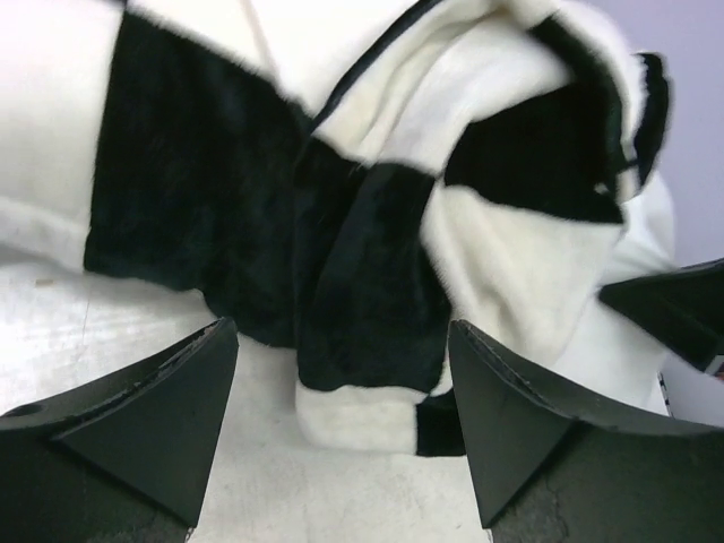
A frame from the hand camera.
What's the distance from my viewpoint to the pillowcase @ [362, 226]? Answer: roughly 20.8 centimetres
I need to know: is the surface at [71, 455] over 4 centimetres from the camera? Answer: yes
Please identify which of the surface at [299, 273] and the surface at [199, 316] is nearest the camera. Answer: the surface at [299, 273]
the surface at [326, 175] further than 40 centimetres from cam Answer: no
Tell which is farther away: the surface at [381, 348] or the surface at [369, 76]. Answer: the surface at [381, 348]
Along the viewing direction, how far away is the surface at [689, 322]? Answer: roughly 27.6 centimetres
